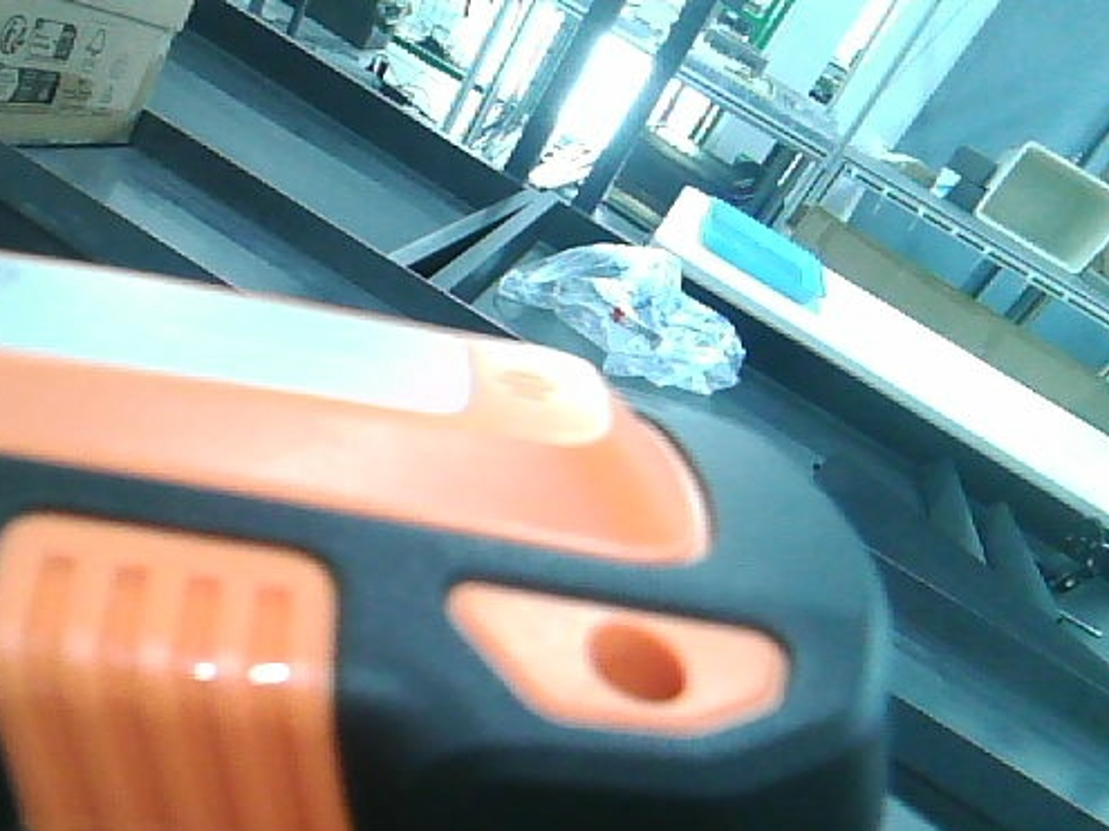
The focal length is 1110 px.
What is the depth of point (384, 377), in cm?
8.4
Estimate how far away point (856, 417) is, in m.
1.699
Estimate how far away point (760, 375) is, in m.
1.711
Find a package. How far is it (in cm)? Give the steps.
Position in the image: (617, 292)
Edges: (556, 254), (734, 382)
Span in pixels = √((734 − 556)² + (382 − 254)²) = 219 px
True span ≈ 28.8 cm
Depth = focal length × true span / span in pixels = 1110 × 28.8 / 219 = 146.0 cm
